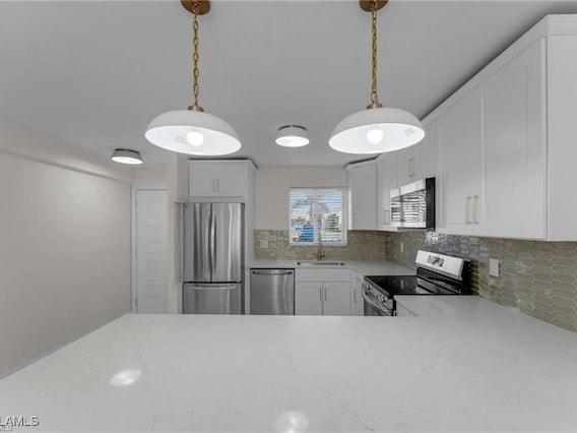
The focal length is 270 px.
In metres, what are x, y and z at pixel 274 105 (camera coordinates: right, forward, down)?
(-0.10, 2.06, -0.85)

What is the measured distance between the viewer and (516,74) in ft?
4.05

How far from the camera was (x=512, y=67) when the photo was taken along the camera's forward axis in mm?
1255

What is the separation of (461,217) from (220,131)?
152cm

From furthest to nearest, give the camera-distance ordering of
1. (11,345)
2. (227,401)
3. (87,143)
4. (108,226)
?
(108,226) > (87,143) > (11,345) > (227,401)

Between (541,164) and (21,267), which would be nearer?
(541,164)

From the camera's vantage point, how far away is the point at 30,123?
8.47ft

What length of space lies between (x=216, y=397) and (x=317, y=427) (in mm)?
299

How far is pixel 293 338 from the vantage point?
3.85 feet

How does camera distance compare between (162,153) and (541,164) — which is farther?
(162,153)

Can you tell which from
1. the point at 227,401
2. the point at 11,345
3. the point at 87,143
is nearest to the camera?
the point at 227,401

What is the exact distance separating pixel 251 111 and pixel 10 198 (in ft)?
8.61

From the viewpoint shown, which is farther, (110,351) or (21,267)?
(21,267)

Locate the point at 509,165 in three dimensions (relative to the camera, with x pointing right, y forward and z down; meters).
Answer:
(1.06, 1.28, -0.25)

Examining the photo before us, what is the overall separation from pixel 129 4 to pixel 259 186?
3233mm

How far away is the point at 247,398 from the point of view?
0.77m

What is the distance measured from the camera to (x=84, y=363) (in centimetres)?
97

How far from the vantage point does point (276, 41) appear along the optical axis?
52.8 inches

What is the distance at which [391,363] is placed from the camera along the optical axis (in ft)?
3.15

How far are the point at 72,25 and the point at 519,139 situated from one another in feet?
6.96

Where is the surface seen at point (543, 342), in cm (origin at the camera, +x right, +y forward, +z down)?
(115, 119, 56)

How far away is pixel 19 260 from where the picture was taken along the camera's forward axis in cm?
282

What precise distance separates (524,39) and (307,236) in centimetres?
338
